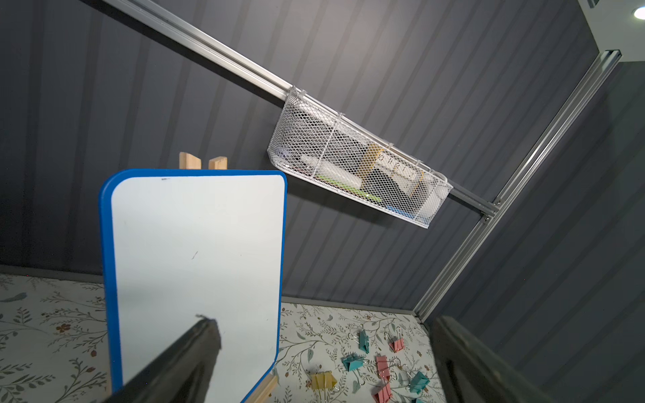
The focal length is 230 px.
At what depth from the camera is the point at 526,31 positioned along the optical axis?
20.92 inches

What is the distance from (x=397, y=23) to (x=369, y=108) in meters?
0.152

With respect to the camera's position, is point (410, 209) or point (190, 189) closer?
point (190, 189)

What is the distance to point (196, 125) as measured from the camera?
0.409 m

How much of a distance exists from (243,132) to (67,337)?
41.2cm

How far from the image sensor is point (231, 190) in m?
0.248

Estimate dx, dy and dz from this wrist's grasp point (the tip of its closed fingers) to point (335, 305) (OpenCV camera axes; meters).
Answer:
(0.040, 0.253, 0.604)

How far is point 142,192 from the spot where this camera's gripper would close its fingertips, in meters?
0.166

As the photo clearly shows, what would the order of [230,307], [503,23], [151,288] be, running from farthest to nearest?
[503,23] → [230,307] → [151,288]

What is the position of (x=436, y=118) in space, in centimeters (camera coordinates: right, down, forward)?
(28.2, -19.0, 55.7)

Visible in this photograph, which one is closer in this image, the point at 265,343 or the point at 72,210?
the point at 265,343

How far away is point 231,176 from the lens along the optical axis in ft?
0.809

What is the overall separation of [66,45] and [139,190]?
336mm

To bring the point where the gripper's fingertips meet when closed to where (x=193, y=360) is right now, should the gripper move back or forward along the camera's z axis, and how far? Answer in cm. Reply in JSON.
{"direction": "back", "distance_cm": 1.7}

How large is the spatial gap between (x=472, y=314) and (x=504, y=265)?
0.605ft

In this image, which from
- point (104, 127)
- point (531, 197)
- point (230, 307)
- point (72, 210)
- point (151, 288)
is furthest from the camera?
point (531, 197)

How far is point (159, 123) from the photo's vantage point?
1.285 ft

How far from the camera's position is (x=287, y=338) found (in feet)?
1.715

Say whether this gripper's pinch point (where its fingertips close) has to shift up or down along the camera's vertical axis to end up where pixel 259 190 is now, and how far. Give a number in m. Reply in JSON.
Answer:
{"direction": "up", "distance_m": 0.063}

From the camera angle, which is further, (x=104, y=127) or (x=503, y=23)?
(x=503, y=23)

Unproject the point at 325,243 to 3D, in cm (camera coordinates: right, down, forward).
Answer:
(0.9, 10.9, 62.4)

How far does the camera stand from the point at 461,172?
0.664 m

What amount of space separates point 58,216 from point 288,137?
1.442 feet

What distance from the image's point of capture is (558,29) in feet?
1.819

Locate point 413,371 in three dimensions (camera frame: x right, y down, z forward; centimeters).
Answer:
(24.6, 43.2, 60.9)

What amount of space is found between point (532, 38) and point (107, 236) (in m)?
0.856

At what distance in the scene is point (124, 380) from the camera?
0.177 metres
